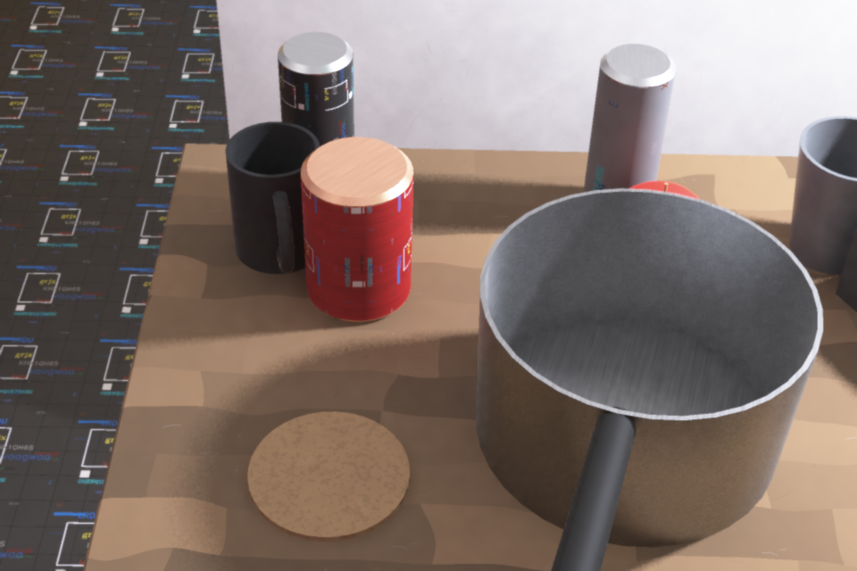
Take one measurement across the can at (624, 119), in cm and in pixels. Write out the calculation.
True span ≈ 5.1 cm
Opposite edges: (594, 115), (665, 125)
Apparent span = √((665 − 594)² + (125 − 115)²) = 72 px
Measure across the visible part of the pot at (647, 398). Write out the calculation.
True span ≈ 22.7 cm
Opposite edges: (643, 546), (655, 190)
Apparent span = √((655 − 643)² + (546 − 190)²) = 356 px
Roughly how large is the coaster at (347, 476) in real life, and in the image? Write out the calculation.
True span ≈ 9.9 cm
Opposite edges: (247, 476), (409, 476)
Apparent span = 409 − 247 = 162 px
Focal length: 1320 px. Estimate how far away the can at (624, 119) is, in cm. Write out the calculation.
Depth = focal length × true span ÷ apparent span = 1320 × 5.1 ÷ 72 = 93.5 cm
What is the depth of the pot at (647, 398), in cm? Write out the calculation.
Depth = focal length × true span ÷ apparent span = 1320 × 22.7 ÷ 356 = 84.2 cm
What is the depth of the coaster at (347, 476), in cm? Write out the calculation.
Depth = focal length × true span ÷ apparent span = 1320 × 9.9 ÷ 162 = 80.7 cm
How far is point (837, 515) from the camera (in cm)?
80.0
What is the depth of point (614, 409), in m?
0.704
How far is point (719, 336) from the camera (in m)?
0.888
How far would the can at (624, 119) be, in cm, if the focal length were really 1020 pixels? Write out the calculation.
Depth = focal length × true span ÷ apparent span = 1020 × 5.1 ÷ 72 = 72.2 cm
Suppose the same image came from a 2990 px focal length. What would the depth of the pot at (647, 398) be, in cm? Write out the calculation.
Depth = focal length × true span ÷ apparent span = 2990 × 22.7 ÷ 356 = 190.7 cm
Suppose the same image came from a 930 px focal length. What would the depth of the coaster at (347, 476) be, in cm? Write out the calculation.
Depth = focal length × true span ÷ apparent span = 930 × 9.9 ÷ 162 = 56.8 cm
